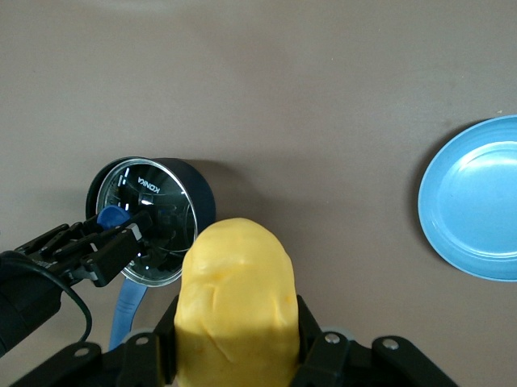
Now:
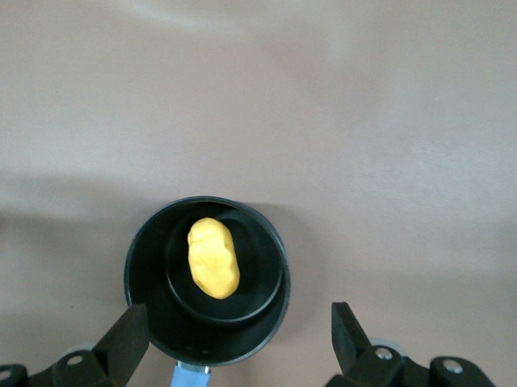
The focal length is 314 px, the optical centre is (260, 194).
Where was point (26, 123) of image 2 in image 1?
[14, 99]
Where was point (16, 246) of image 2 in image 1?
[25, 197]
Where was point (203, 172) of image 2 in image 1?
[148, 132]
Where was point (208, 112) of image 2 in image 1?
[146, 79]
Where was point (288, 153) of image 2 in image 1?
[212, 111]
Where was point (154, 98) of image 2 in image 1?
[104, 71]
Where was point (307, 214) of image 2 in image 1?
[230, 162]
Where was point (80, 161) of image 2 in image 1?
[57, 128]
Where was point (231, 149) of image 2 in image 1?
[167, 110]
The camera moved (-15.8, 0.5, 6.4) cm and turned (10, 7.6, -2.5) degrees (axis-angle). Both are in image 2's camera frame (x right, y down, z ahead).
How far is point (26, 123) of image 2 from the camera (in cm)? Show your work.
Same point in image 1: (14, 99)
Lens distortion: small
Corrected for the turn = (14, 99) rotated by (-10, -7.6, 2.5) degrees = (-45, 136)
Disparity in x = -45 − 26 = -71 px
Pixels from centre = -45 − 260 = -305 px
Depth = (focal length × move right − pixels from centre × move ahead) ÷ disparity = (314 × (-15.8) − (-305) × 6.4) ÷ (-71) = (-4961.2 − (-1952)) ÷ (-71) = -3009.2 ÷ (-71) = 42.4 cm
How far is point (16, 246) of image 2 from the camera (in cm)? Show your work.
Same point in image 1: (25, 197)
Lens distortion: small
Corrected for the turn = (25, 197) rotated by (-10, -7.6, 2.5) degrees = (-53, 244)
Disparity in x = -53 − 16 = -69 px
Pixels from centre = -53 − 260 = -313 px
Depth = (focal length × move right − pixels from centre × move ahead) ÷ disparity = (314 × (-15.8) − (-313) × 6.4) ÷ (-69) = (-4961.2 − (-2003.2)) ÷ (-69) = -2958 ÷ (-69) = 42.9 cm
